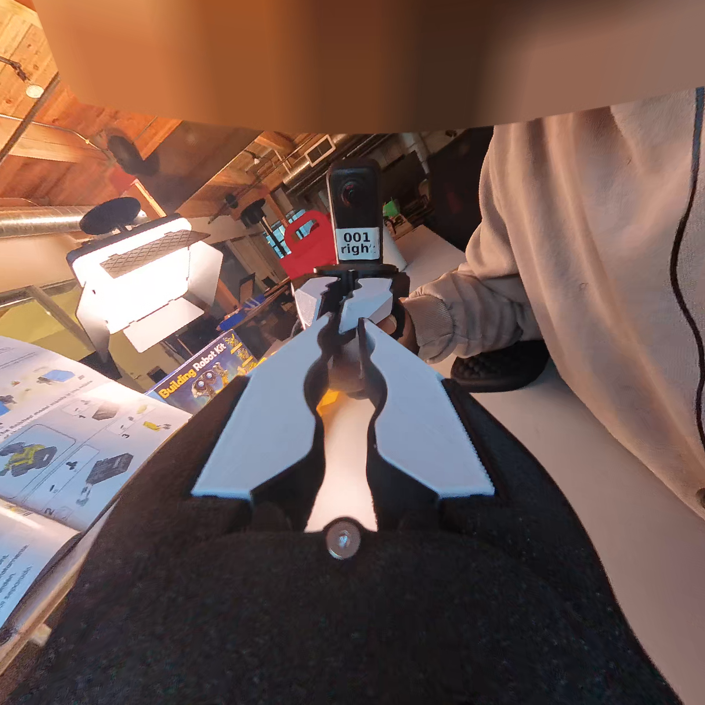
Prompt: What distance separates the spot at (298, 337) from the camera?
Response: 117 mm

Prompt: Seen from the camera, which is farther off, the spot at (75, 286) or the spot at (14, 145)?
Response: the spot at (75, 286)

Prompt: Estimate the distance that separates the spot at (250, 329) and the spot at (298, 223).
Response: 2452 mm

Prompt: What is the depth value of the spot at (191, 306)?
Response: 777 mm

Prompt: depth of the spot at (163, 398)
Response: 635 mm

